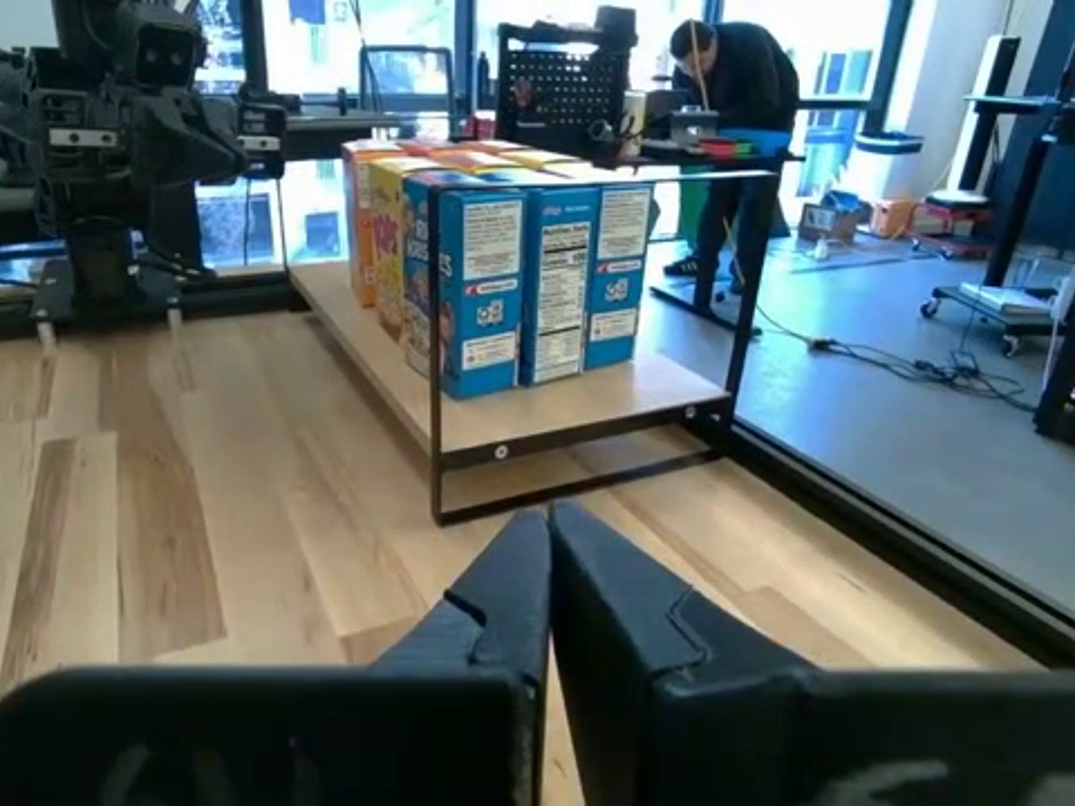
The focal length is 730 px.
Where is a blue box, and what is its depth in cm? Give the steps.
Position in the image: (619, 260)
Edge pixels: (607, 366), (627, 183)
Size in pixels = √((627 − 607)² + (366 − 183)²) = 184 px
True size ≈ 11.9 cm
Distance from the camera = focal length × true size ÷ size in pixels = 730 × 11.9 ÷ 184 = 47.2 cm
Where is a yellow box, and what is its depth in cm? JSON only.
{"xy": [390, 169], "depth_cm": 47.7}
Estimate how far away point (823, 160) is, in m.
5.024
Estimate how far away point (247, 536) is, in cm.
38.9
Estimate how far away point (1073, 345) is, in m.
2.298
